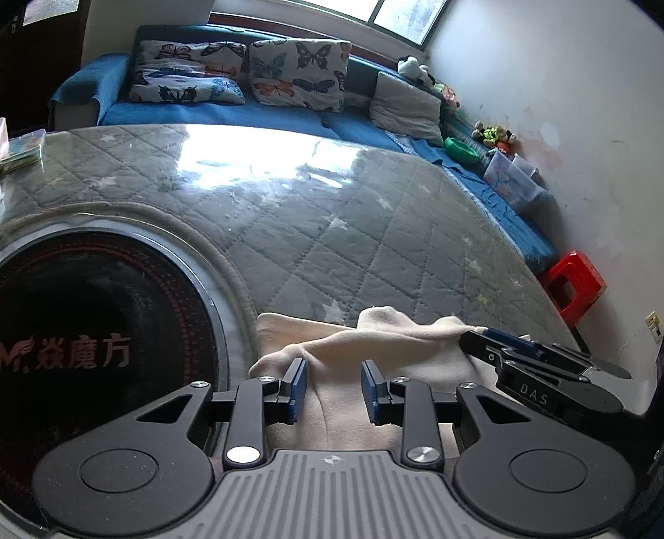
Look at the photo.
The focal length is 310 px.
<question>Is the red stool at pixel (x=574, y=286) nearer than 70 cm to the camera or not?</question>
<answer>no</answer>
<question>Would you say the grey quilted table cover at pixel (x=332, y=232) or the cream garment at pixel (x=373, y=352) is farther from the camera?</question>
<answer>the grey quilted table cover</answer>
<question>Kindly provide the distance between the red stool at pixel (x=574, y=286) and point (x=74, y=231). (in cm)</question>
<answer>~190.6 cm</answer>
<question>What's the depth of point (x=437, y=154) in this frame (cm)?</question>
<answer>~167.7 cm</answer>
<question>Seen from the camera, which is farther off, the black round cooktop at pixel (x=83, y=331) or point (x=349, y=285)?</question>
<answer>point (x=349, y=285)</answer>
